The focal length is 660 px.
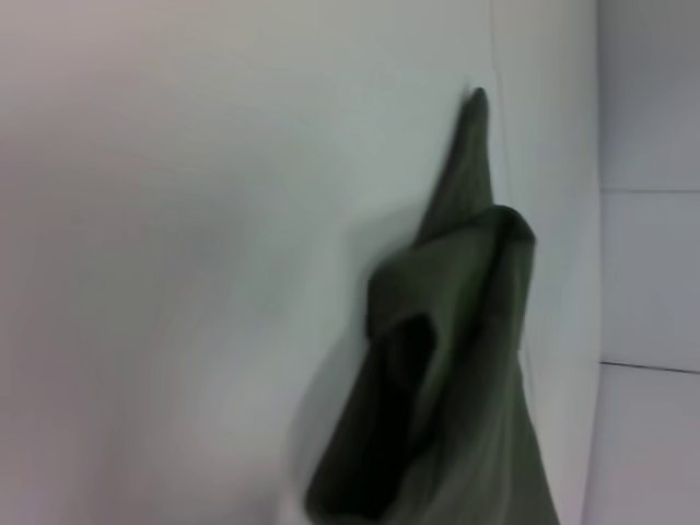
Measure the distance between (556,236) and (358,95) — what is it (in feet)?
1.577

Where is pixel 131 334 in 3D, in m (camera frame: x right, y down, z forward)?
(-0.042, 0.013, 0.132)

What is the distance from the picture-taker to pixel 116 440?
0.429 ft

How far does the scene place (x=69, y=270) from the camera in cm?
11.8

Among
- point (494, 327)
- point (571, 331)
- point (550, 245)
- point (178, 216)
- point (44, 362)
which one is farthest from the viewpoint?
point (571, 331)

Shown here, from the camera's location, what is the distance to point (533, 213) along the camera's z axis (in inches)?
21.05

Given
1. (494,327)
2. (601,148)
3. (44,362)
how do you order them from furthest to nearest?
(601,148) > (494,327) > (44,362)

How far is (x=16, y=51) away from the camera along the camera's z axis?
0.105 meters

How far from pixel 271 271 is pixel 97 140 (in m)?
0.067

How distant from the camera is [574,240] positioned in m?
0.792

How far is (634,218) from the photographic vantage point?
107.3 centimetres

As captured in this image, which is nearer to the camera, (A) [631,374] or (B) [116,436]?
(B) [116,436]

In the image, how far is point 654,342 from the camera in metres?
1.217

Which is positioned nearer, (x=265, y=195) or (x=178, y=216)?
(x=178, y=216)

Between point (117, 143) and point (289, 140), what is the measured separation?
6.5cm

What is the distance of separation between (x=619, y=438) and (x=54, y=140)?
1.222 m

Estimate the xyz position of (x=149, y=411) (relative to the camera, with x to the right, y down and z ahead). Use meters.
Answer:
(-0.040, 0.030, 0.138)

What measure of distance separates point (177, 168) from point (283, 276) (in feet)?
0.171

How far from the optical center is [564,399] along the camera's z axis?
0.783m

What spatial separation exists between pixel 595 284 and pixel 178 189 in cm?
104.7

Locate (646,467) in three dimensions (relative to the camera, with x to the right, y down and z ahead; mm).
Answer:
(504, 333, 1116)

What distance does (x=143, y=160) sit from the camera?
13.2cm

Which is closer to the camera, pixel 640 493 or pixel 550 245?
pixel 550 245
